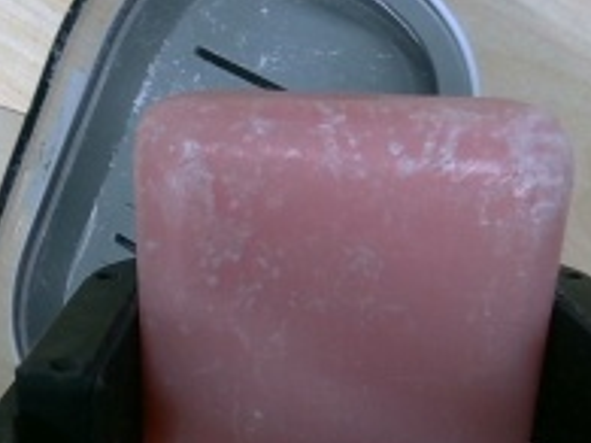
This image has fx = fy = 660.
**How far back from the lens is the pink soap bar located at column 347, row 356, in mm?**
68 millimetres

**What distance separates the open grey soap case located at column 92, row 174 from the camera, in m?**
0.160 metres

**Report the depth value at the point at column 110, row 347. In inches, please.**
2.8 inches

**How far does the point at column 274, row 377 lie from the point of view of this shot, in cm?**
6.8 centimetres

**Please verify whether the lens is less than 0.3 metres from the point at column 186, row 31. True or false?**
True

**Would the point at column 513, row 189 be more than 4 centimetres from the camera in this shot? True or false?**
True

